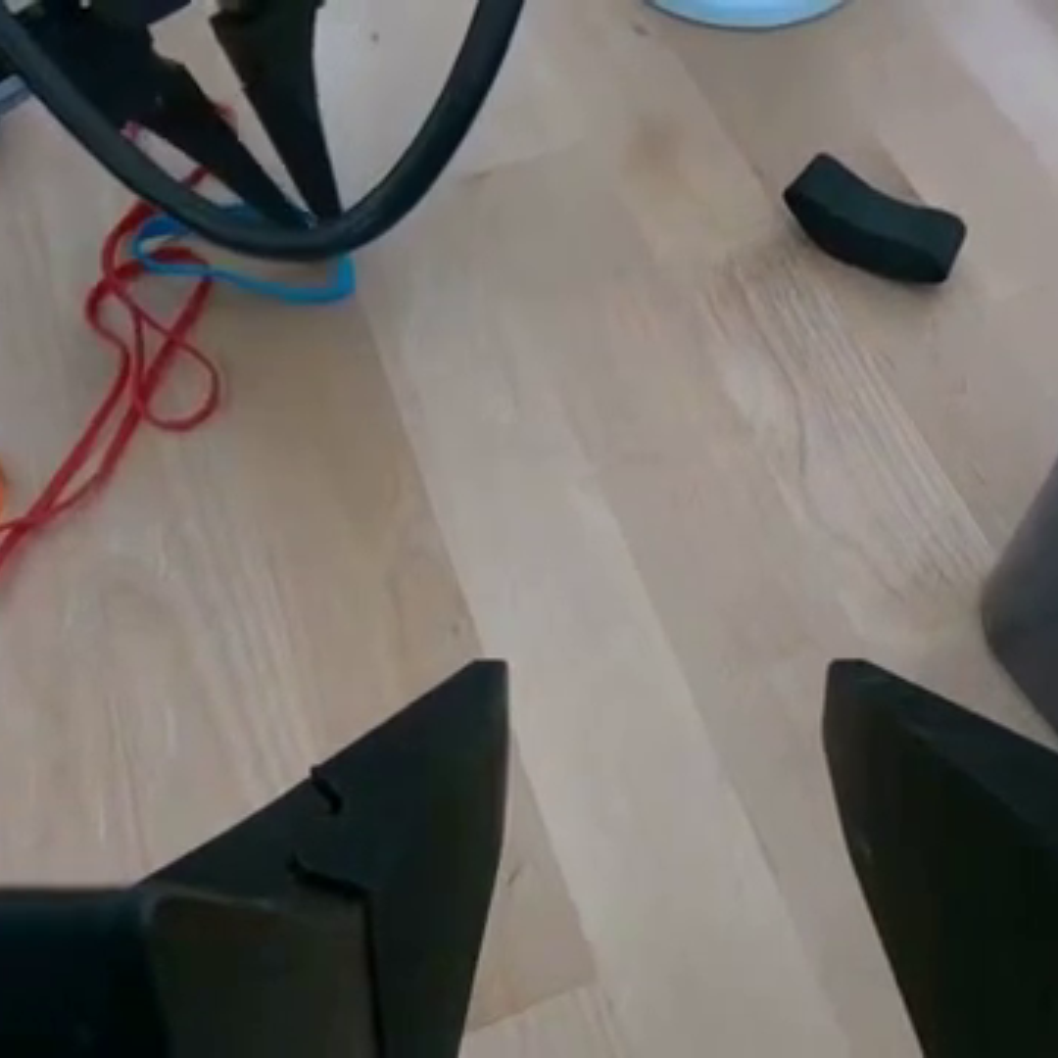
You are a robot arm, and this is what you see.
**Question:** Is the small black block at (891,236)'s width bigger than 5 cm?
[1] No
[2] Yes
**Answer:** 1

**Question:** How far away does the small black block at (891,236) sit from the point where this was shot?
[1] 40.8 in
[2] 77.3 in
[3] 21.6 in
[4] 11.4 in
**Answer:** 4

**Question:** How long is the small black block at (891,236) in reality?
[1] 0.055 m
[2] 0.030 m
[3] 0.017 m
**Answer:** 1

